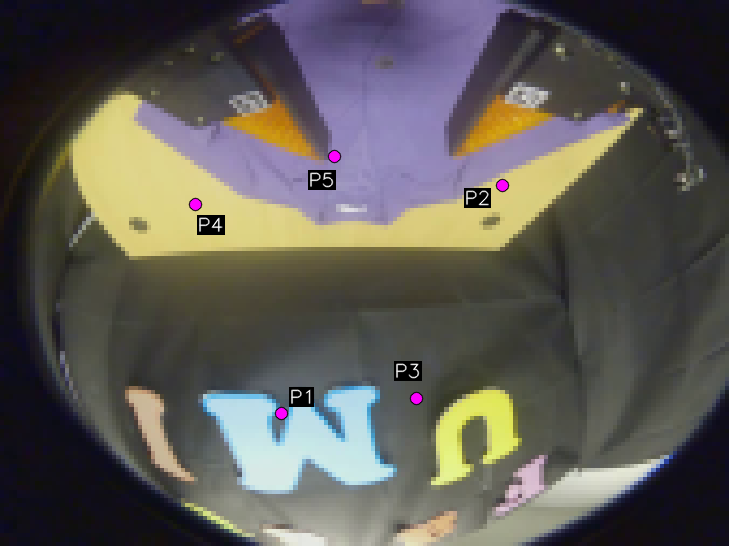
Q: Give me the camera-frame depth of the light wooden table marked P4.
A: Looks like 0.355 m.
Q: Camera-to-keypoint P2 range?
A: Close to 0.403 m.
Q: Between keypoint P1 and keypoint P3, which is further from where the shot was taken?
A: Probably keypoint P3.
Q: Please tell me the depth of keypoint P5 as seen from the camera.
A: That's 0.330 m.
